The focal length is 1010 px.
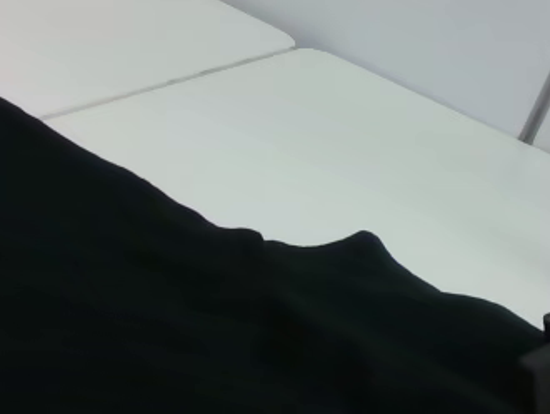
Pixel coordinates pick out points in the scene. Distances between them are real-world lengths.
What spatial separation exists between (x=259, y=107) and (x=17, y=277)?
1.020 feet

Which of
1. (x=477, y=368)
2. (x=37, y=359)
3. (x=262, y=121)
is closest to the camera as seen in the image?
(x=37, y=359)

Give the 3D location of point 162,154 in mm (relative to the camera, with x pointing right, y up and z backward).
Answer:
(-64, 30, -571)

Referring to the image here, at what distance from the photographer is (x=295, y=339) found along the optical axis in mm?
431

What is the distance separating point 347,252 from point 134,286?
0.127 meters

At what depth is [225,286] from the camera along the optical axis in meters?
0.454

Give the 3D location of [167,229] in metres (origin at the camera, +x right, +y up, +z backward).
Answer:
(-0.051, -0.011, -0.483)

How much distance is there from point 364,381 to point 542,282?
0.207 metres

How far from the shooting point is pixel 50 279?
41.7 centimetres

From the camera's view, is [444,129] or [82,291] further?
[444,129]

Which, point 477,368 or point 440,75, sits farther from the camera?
point 440,75

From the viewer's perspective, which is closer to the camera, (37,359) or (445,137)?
(37,359)

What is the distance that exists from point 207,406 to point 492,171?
1.357 feet

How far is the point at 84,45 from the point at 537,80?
360 millimetres

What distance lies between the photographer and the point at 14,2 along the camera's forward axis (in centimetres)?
71.1

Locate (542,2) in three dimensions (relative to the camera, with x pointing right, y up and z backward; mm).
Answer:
(207, 158, -788)

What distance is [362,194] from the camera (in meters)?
0.615

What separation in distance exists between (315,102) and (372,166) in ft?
0.321

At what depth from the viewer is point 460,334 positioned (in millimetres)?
467

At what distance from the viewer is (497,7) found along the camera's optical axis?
0.804 meters

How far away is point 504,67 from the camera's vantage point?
817mm

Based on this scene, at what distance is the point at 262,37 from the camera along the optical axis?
847 mm

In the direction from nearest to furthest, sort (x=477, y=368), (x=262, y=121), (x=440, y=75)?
(x=477, y=368), (x=262, y=121), (x=440, y=75)
